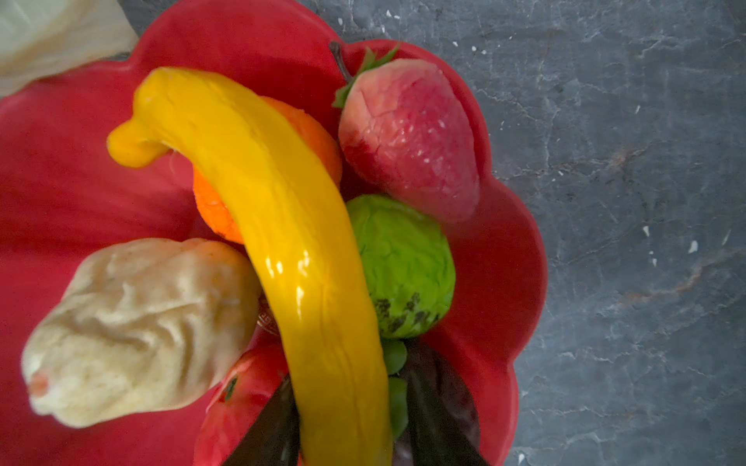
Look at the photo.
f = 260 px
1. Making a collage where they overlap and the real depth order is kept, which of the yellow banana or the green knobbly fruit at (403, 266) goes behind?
The green knobbly fruit.
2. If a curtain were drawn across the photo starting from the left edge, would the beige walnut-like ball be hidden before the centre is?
Yes.
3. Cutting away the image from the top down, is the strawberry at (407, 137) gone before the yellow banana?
Yes.
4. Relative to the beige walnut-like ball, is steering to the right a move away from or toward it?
Away from.
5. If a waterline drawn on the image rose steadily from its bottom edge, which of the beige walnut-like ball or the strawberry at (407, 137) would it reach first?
The beige walnut-like ball.
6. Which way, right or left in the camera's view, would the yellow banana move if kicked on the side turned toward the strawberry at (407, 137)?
Left.
